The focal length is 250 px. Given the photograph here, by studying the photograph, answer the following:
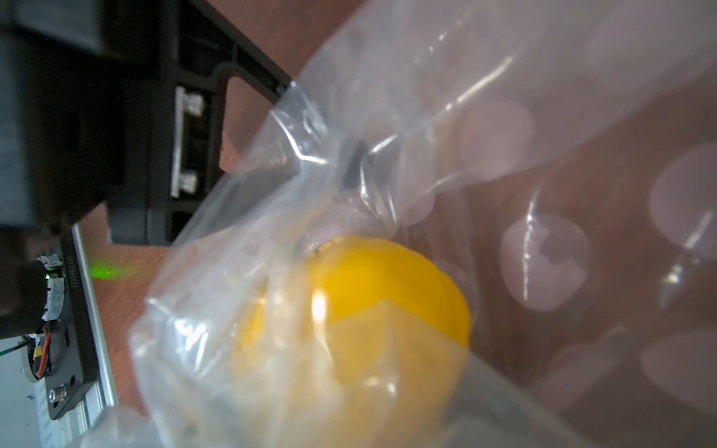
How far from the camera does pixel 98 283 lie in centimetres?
21.7

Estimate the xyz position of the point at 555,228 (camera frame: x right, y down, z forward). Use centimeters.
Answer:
(6.6, 0.2, 7.9)

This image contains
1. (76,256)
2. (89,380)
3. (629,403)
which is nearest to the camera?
(629,403)

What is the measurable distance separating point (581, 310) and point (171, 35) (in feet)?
0.455

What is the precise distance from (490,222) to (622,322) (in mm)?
42

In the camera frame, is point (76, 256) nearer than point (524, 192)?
No

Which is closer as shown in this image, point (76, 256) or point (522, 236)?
point (522, 236)

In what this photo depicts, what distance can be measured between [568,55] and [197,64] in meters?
0.116

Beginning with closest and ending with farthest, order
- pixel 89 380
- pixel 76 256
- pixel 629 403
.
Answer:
pixel 629 403 → pixel 89 380 → pixel 76 256

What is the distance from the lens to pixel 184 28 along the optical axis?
0.071 metres

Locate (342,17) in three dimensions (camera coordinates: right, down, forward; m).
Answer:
(-0.002, -0.091, 0.120)

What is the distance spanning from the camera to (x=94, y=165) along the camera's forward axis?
69 millimetres

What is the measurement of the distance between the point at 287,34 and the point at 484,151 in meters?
0.118

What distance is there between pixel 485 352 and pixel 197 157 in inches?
4.47

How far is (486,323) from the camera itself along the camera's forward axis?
85 millimetres

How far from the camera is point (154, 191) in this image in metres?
0.077

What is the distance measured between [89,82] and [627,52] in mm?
150

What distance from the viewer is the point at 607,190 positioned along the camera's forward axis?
0.074 meters

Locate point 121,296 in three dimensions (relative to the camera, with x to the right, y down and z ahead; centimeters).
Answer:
(-17.6, 5.6, 19.6)

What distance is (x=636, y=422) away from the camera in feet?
0.225

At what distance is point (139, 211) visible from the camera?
7.9cm

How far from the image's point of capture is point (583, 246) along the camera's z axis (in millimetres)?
76
